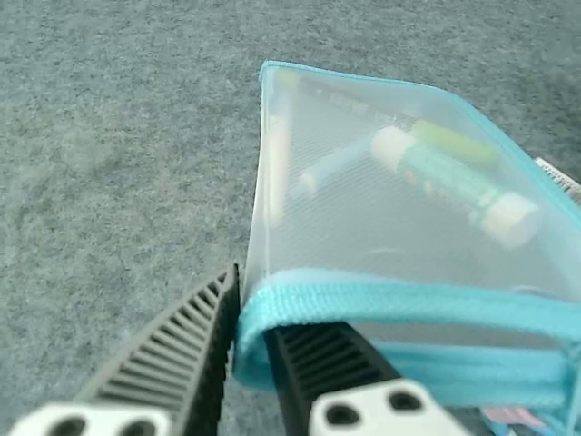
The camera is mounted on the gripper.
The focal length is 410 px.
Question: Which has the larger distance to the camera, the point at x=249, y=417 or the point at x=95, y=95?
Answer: the point at x=95, y=95

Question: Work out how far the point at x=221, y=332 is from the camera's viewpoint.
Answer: ~10.4 cm

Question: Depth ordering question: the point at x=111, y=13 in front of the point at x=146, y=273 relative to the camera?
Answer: nope

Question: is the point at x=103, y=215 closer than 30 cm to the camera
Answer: yep

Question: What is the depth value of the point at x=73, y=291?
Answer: ~19.6 cm

